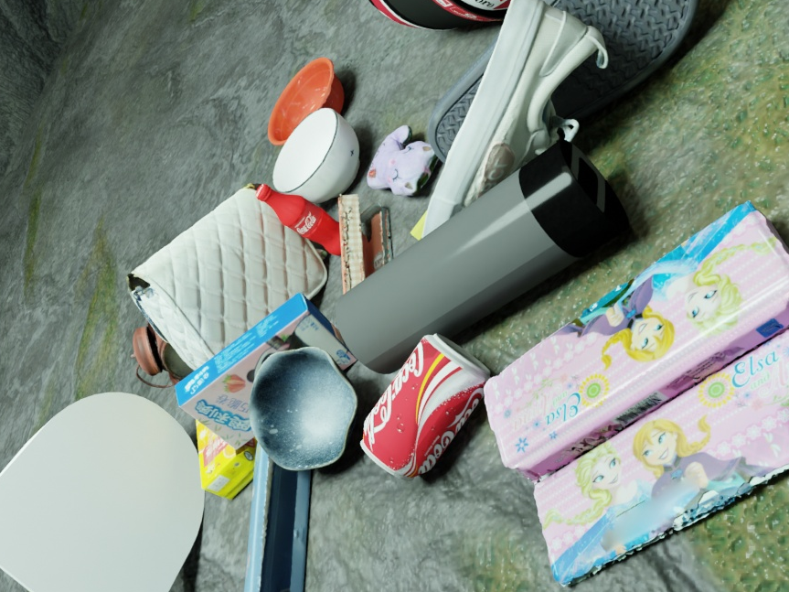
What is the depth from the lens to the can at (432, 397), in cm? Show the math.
Opposite edges: (462, 351), (380, 468)
True size across the line of sight ≈ 11.1 cm
Size in pixels = √((462 - 380)² + (468 - 351)²) = 143 px
Focal length ≈ 840 px
Depth = focal length × true size / size in pixels = 840 × 11.1 / 143 = 65.2 cm
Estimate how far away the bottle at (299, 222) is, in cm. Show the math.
Opposite edges: (256, 189), (340, 241)
True size across the line of sight ≈ 10.5 cm
Size in pixels = √((340 - 256)² + (241 - 189)²) = 99 px
Depth = focal length × true size / size in pixels = 840 × 10.5 / 99 = 89.1 cm
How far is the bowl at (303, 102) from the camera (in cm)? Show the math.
Opposite edges: (267, 131), (343, 88)
True size across the line of sight ≈ 11.4 cm
Size in pixels = √((343 - 267)² + (131 - 88)²) = 87 px
Depth = focal length × true size / size in pixels = 840 × 11.4 / 87 = 110.1 cm
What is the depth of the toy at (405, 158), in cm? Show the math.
Opposite edges: (408, 126), (373, 189)
True size across the line of sight ≈ 7.5 cm
Size in pixels = √((408 - 373)² + (189 - 126)²) = 72 px
Depth = focal length × true size / size in pixels = 840 × 7.5 / 72 = 87.5 cm
